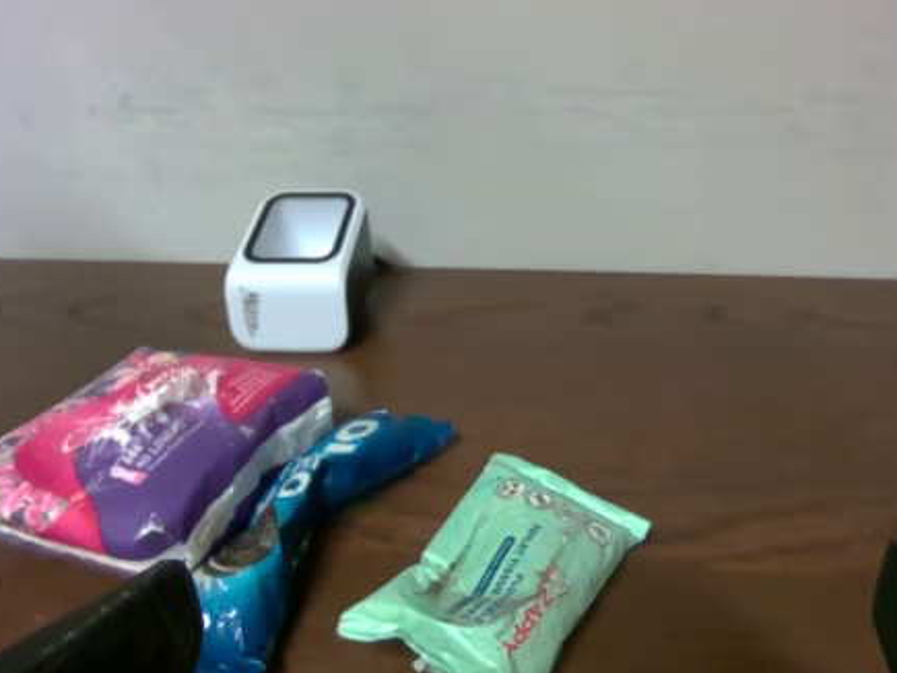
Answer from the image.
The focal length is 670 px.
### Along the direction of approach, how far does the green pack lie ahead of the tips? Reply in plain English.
Around 0.124 metres forward.

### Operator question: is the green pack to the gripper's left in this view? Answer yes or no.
yes

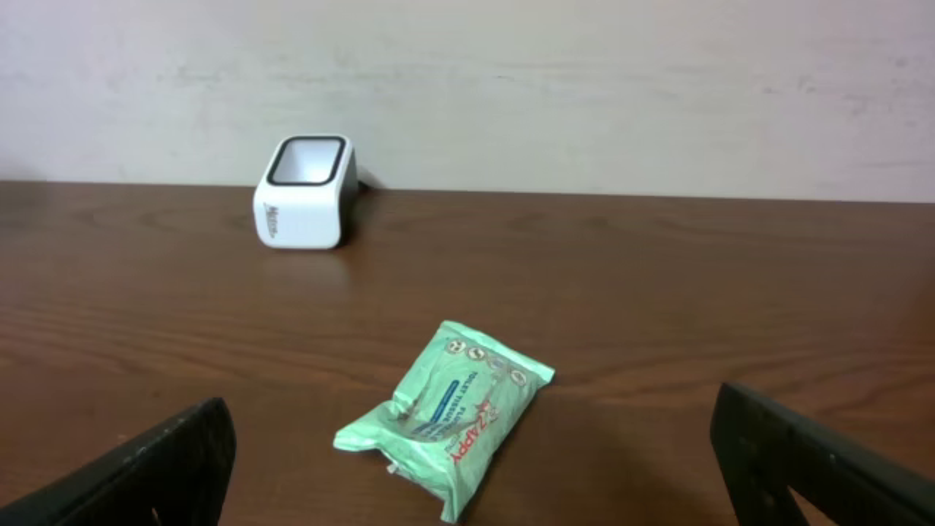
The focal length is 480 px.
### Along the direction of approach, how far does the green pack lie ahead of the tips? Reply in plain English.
Around 0.124 metres forward.

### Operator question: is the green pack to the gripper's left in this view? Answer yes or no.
yes

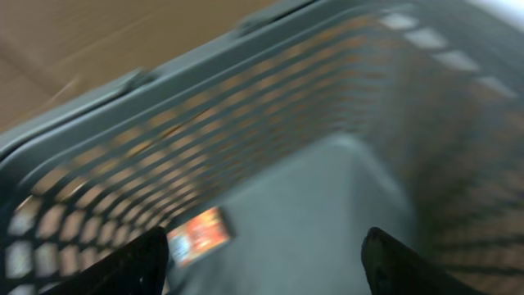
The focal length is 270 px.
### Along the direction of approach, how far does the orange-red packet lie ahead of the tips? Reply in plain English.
Around 0.209 metres forward.

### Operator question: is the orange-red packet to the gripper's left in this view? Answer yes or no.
yes

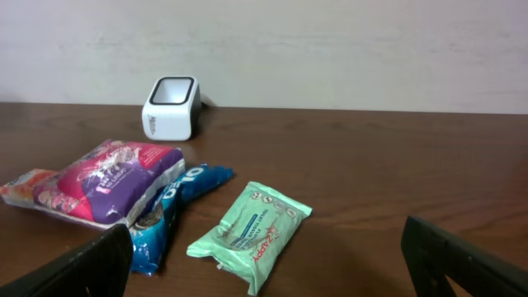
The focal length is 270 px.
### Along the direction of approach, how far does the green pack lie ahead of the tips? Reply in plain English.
Around 0.124 metres forward.

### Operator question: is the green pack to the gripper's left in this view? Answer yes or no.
yes

